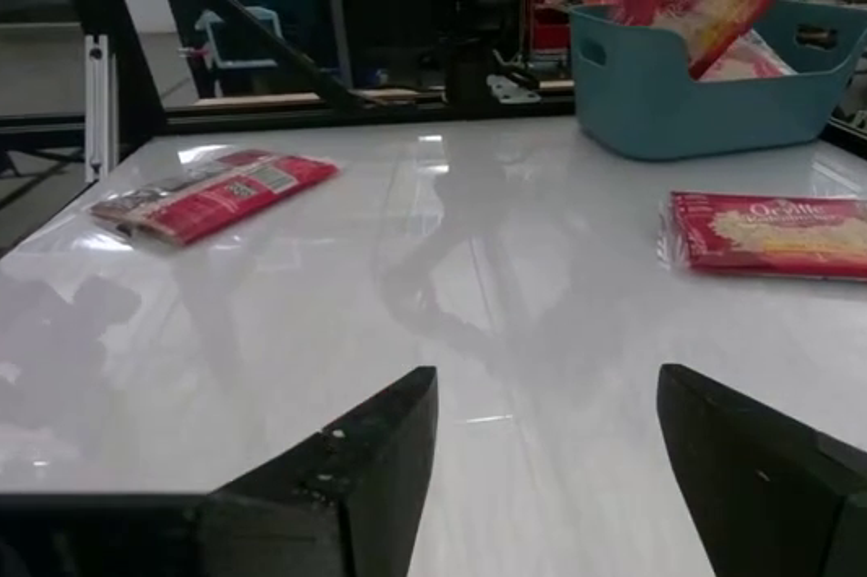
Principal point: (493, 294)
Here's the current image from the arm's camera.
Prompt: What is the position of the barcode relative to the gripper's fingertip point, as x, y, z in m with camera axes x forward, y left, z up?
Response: (0.332, 0.202, 0.122)

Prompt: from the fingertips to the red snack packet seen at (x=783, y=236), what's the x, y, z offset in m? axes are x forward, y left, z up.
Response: (0.239, -0.181, 0.058)

